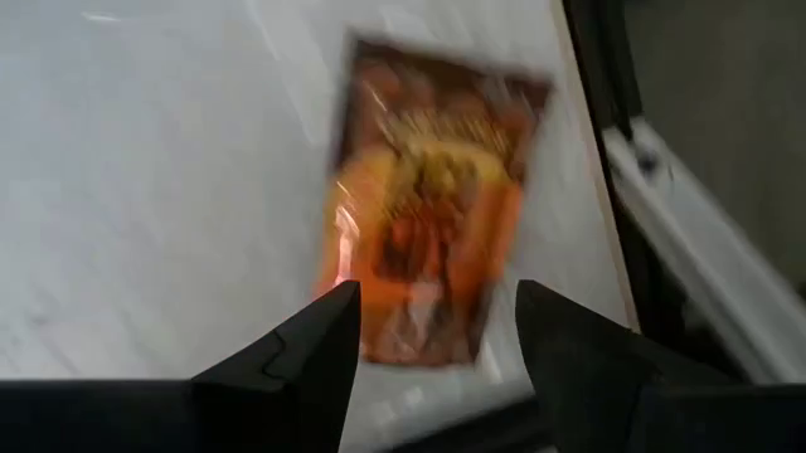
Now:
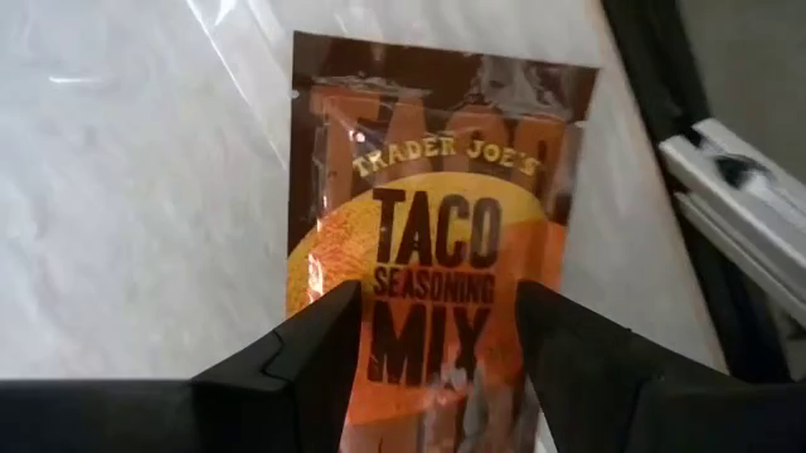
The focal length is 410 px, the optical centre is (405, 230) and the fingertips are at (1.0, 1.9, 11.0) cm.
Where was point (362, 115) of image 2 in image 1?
[387, 89]
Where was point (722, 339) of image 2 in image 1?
[636, 301]
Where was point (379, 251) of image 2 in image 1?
[390, 187]
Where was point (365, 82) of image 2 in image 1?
[393, 66]
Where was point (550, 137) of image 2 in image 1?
[518, 125]
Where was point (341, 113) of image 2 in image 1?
[373, 86]
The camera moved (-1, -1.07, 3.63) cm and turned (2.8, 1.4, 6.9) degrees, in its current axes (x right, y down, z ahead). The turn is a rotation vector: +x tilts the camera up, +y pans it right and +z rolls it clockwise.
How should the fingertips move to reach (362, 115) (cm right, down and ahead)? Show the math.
Match in image 1: (387, 89)
Lens distortion: small
Without the rotation = (387, 89) rotated by (-2.8, -1.4, -6.9) degrees = (362, 114)
Shift in y = 114 - 115 = -1 px, too small to triangulate
Depth ~ 10.4 cm
Right of the camera = (x - centre x) * depth / focal length = (362 - 405) * 10.4 / 410 = -1.1 cm
Down from the camera = (y - centre y) * depth / focal length = (115 - 230) * 10.4 / 410 = -2.9 cm
Offset = (right, down, depth) - fingertips = (-1.1, -2.9, 10.4) - (1.0, 1.9, 11.0) = (-2.1, -4.8, -0.6) cm
If I closed now, would that point be between the fingertips? no
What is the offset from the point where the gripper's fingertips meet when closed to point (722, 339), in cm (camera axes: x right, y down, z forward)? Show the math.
Match in image 1: (636, 301)
Lens distortion: small
Without the rotation = (636, 301) rotated by (-2.8, -1.4, -6.9) degrees = (633, 293)
Shift in x = 633 - 722 = -89 px
Pixels from centre = 633 - 405 = 228 px
Depth = (focal length * move right - pixels from centre * move ahead) / shift = (410 * (-1) - 228 * 3.63) / (-89) = (-410 - 827.64) / (-89) = -1237.64 / (-89) = 13.9 cm
Right of the camera ~ 10.9 cm
Down from the camera ~ 3.8 cm
Offset = (right, down, depth) - fingertips = (10.9, 3.8, 13.9) - (1.0, 1.9, 11.0) = (9.9, 1.9, 2.9) cm
If I closed now, would that point be between the fingertips? no
